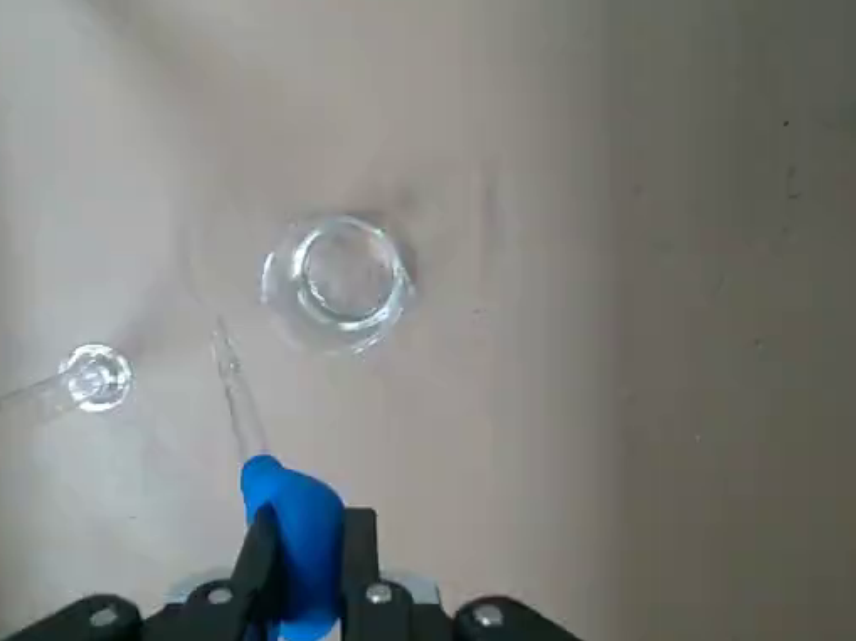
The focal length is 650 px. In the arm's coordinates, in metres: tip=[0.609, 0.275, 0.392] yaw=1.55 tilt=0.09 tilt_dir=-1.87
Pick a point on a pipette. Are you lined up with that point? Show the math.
Pipette: pixel (269, 466)
Where the gripper would land: (318, 538)
Gap right in the image ≈ -0.011 m
Gap up in the image ≈ 0.017 m
Image right, in the arm's axes = (cos(yaw), sin(yaw)) = (cos(1.55), sin(1.55)) = (0.021, 1.000)
Image up, in the arm's axes = (-sin(yaw), cos(yaw)) = (-1.000, 0.021)
Move = gap right * image right + gap up * image up = -0.011 * (0.021, 1.000) + 0.017 * (-1.000, 0.021) = (-0.017, -0.011) m
New position = tip + move = (0.609, 0.275) + (-0.017, -0.011) = (0.592, 0.264) m
Length of the move = sqrt((-0.017)^2 + (-0.011)^2) = 0.02025 m
Lined up (within 0.02 m)? 0.02025 >= 0.02, so no
